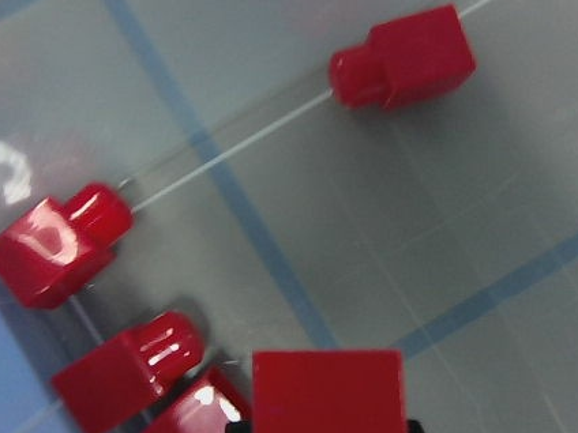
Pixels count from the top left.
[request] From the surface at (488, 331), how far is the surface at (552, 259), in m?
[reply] 0.045 metres
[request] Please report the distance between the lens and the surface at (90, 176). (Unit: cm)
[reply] 26.2 centimetres
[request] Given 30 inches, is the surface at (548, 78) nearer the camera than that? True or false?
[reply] True
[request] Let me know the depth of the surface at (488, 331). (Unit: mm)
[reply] 290 millimetres
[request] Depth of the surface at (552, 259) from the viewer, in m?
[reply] 0.295 metres
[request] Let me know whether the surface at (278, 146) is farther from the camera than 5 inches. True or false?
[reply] True
